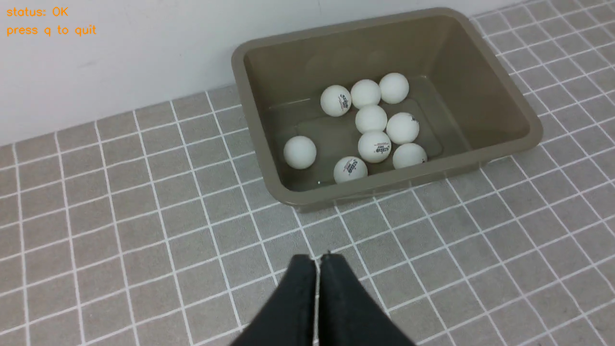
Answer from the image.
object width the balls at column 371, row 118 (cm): 3.9
